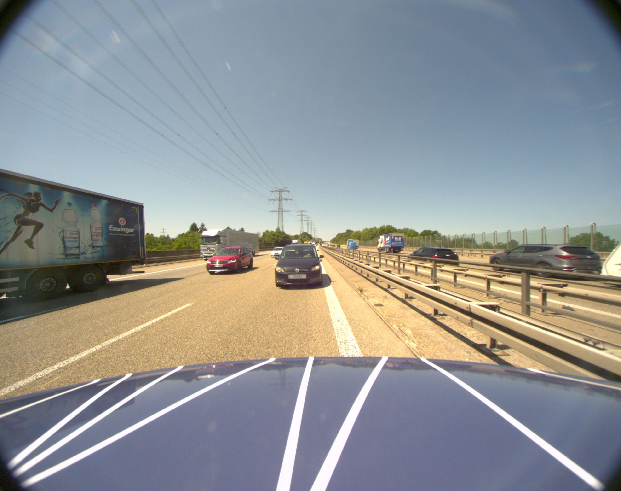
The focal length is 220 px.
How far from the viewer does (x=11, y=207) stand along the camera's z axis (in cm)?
623

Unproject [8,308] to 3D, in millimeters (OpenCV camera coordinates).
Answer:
(-9400, 1881, 6773)

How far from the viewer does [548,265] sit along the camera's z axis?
10.4 m

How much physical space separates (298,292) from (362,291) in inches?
87.9

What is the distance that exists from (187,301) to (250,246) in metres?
30.9

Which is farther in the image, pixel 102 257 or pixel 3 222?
pixel 102 257

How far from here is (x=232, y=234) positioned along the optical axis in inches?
1192

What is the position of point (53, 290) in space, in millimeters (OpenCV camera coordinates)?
(-8543, 1424, 7223)

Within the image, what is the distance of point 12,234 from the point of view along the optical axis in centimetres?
624

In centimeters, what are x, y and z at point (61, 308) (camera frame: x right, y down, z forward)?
(-747, 182, 652)

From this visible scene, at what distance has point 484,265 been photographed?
995cm

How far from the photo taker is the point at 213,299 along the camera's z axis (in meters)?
7.15

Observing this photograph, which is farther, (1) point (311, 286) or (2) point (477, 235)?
(2) point (477, 235)

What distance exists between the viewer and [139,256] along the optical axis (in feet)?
35.1

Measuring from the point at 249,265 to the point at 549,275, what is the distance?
648 inches

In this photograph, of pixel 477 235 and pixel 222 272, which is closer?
pixel 222 272

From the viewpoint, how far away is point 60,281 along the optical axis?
7437mm

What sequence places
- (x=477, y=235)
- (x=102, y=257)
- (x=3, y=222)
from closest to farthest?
1. (x=3, y=222)
2. (x=102, y=257)
3. (x=477, y=235)

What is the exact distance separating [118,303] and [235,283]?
4.10m

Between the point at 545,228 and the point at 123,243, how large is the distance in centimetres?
3561

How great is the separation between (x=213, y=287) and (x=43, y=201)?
5913 millimetres

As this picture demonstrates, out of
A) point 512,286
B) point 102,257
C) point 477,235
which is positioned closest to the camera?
point 512,286

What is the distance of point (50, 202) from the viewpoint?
7.17 meters
